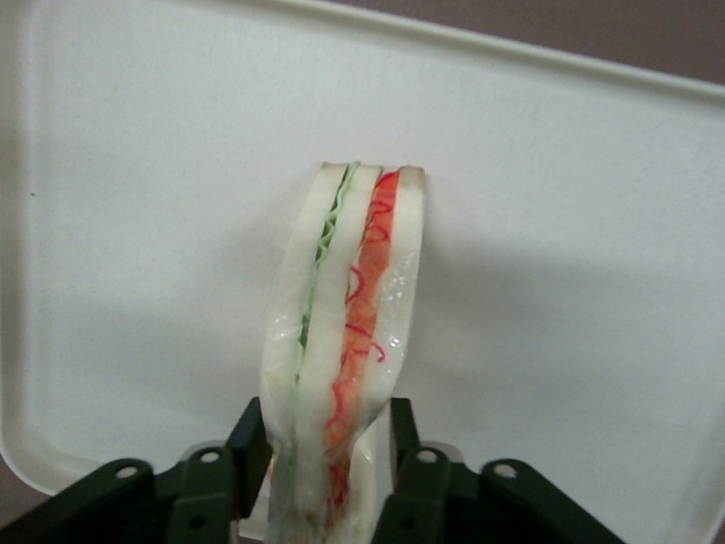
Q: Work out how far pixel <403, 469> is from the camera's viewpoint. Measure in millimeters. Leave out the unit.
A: 111
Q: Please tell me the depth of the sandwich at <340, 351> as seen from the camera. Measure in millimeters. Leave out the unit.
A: 138
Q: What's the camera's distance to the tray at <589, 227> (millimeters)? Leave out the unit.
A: 201
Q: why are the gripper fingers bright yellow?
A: They aren't yellow, the gripper fingers are black.
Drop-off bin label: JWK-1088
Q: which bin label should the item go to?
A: It should go to the bin labelled JWK-1088.
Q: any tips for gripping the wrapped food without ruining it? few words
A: Grip lightly, avoid squashing the bread.
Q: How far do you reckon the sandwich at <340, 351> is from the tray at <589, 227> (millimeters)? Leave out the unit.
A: 136
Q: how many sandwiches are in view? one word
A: One
